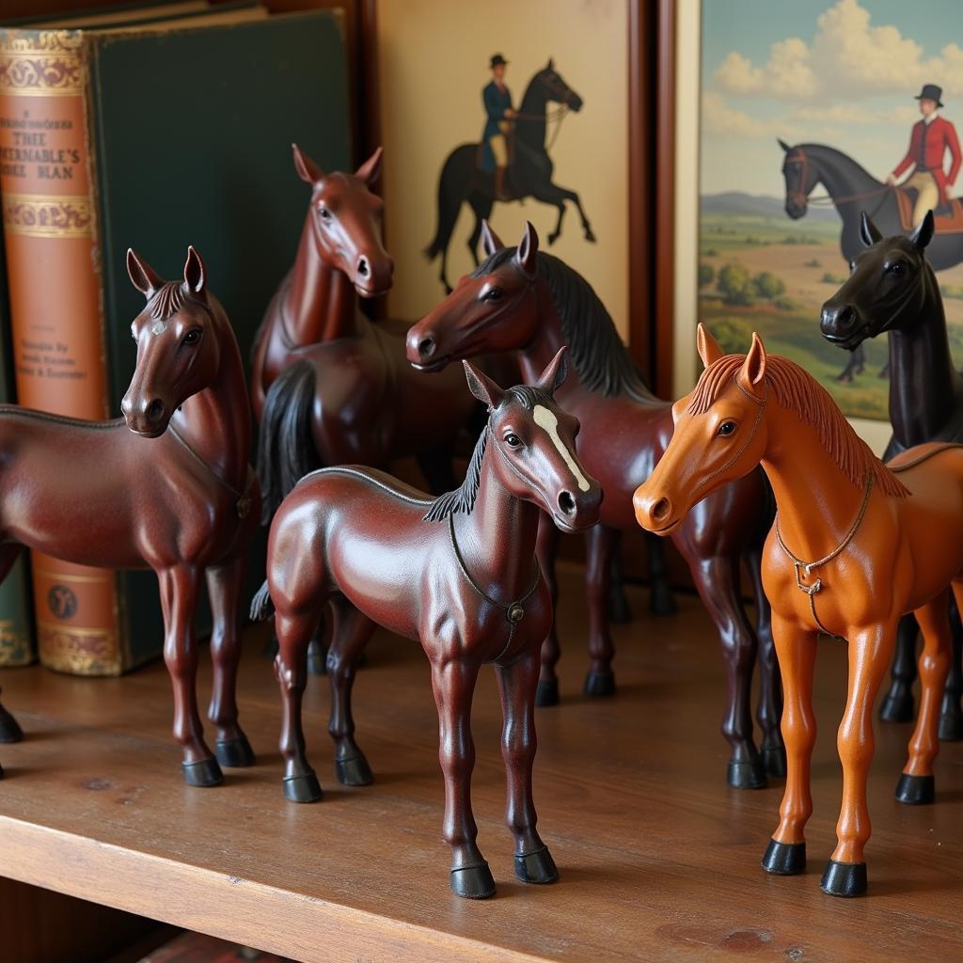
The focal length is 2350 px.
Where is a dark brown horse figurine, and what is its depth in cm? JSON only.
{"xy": [620, 464], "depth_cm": 80.6}
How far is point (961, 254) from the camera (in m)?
0.850
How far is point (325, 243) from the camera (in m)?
0.851
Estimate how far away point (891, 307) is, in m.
0.764
